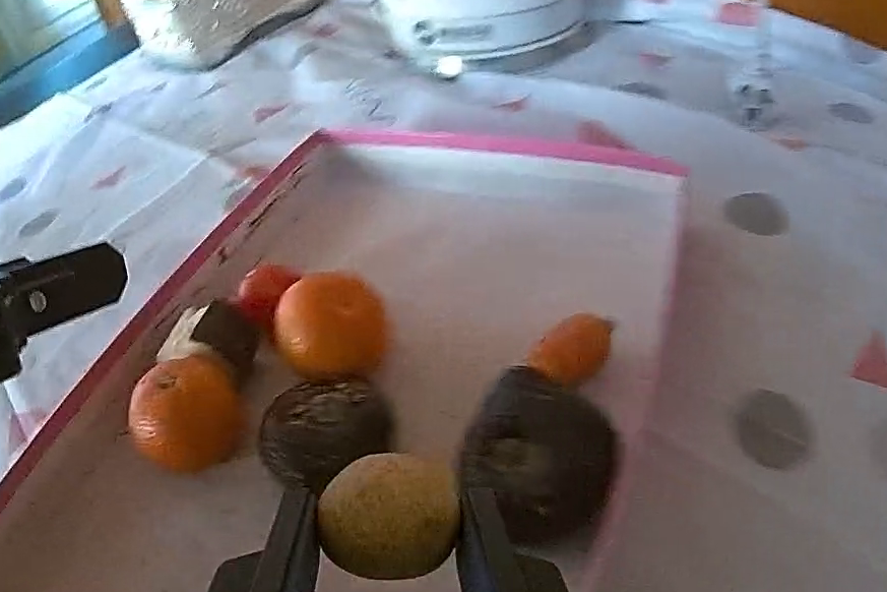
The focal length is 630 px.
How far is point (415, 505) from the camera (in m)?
0.109
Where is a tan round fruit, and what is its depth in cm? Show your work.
Position in the image: (388, 517)
Edges: (317, 517), (459, 517)
Apparent span = 459 - 317 = 142 px
Actual span ~ 2.6 cm
Depth = focal length * actual span / apparent span = 630 * 2.6 / 142 = 11.5 cm
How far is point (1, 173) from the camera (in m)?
0.493
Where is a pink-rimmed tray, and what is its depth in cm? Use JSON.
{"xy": [501, 148], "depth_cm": 27.2}
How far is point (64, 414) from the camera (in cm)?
20.9
